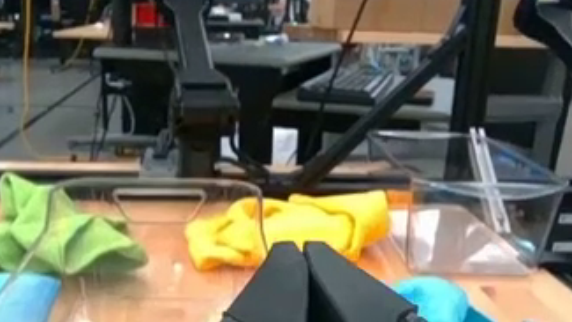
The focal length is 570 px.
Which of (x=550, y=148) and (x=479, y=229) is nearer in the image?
(x=479, y=229)

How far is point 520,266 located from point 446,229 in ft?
0.30

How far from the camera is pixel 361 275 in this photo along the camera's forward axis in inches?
3.52

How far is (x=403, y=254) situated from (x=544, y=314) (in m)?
0.15

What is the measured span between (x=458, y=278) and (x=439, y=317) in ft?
0.59

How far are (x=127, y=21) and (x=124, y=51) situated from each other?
0.213 ft

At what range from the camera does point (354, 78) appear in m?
1.35

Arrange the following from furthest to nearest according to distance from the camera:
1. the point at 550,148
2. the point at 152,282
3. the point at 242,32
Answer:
the point at 550,148, the point at 242,32, the point at 152,282

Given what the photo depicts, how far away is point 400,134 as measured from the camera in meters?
0.78

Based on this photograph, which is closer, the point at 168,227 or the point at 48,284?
the point at 48,284

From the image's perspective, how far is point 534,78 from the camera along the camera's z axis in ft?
9.43

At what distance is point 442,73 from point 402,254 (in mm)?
298

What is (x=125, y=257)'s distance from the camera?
526mm

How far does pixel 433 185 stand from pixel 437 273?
0.327 ft

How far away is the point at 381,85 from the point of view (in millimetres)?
1307

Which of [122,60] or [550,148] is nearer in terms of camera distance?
[122,60]

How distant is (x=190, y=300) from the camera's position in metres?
0.51

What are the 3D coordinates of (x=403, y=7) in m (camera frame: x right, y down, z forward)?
(0.492, -0.643, 2.458)

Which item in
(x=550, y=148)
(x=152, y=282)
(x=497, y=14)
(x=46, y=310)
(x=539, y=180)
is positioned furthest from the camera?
(x=550, y=148)

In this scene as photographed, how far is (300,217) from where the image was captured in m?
0.62

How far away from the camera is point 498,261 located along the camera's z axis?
0.58m

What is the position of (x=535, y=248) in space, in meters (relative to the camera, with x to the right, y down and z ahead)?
(0.249, 0.089, 0.583)

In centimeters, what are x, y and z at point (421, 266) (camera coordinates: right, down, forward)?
(13.6, 10.7, 58.1)
